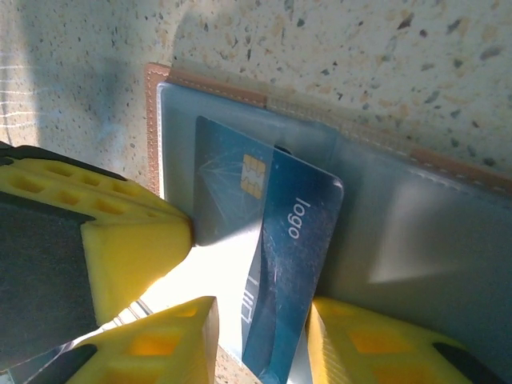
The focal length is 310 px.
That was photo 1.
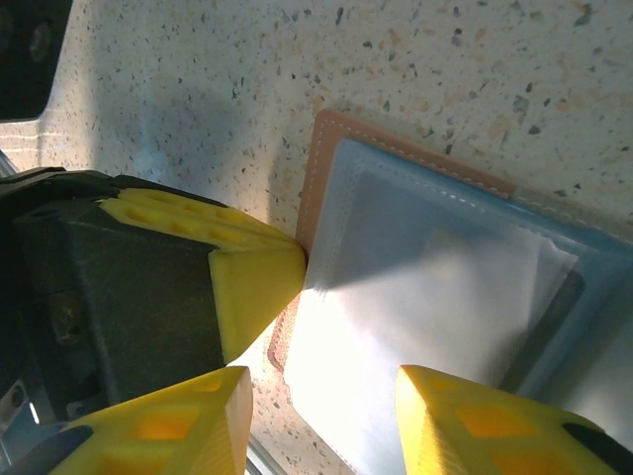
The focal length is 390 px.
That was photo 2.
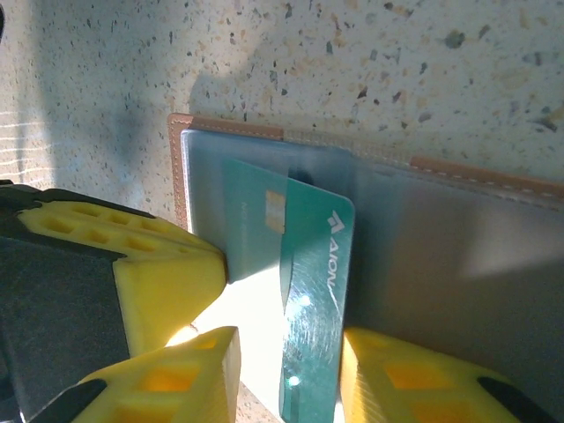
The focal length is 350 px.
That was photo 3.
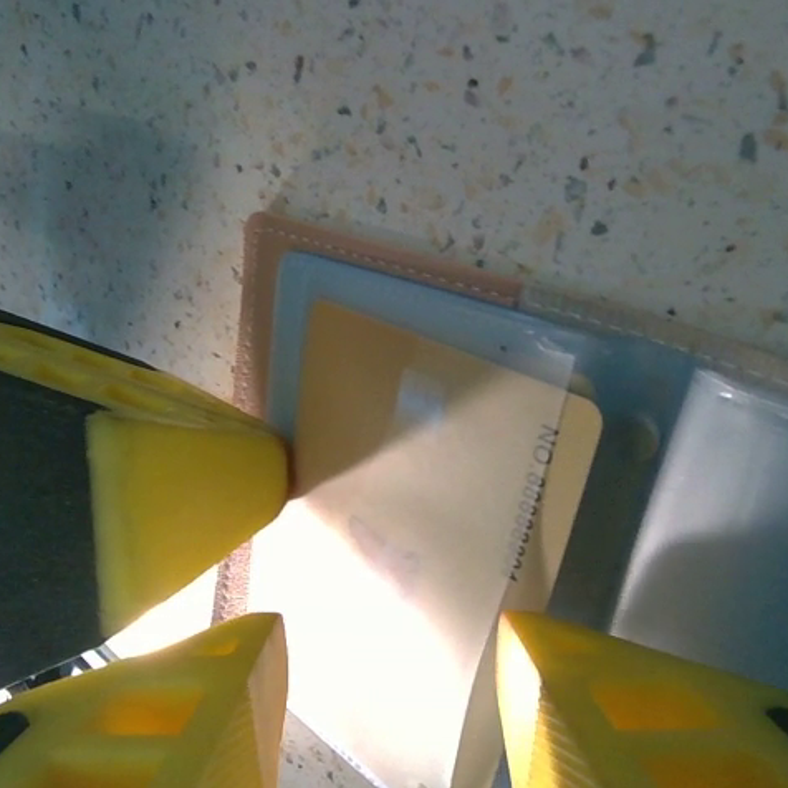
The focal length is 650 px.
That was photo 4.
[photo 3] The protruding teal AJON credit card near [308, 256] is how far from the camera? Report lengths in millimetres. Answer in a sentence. The protruding teal AJON credit card near [308, 256] appears at a camera distance of 95mm.
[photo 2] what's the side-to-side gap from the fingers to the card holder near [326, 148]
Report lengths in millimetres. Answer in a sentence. The TCP must translate sideways to align with the card holder near [326, 148], by 1mm to the right.
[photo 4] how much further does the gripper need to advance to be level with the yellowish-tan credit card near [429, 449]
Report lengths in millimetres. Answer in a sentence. The fingertips would draw even with the yellowish-tan credit card near [429, 449] after a forward move of 19mm.
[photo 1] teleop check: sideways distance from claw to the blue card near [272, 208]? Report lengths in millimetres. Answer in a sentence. The sideways correction needed to align the end effector with the blue card near [272, 208] is 3mm to the right.
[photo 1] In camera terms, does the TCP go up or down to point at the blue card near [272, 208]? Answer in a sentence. For pointing at the blue card near [272, 208], the required shift in the wrist image is up.
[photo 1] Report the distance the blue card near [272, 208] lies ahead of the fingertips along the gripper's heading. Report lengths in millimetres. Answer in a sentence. The approach-axis offset between the TCP and the blue card near [272, 208] is 10mm.
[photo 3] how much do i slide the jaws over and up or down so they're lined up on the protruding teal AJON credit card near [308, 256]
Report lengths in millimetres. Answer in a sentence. To line the gripper up with the protruding teal AJON credit card near [308, 256], it should move 6mm to the right and 20mm up.
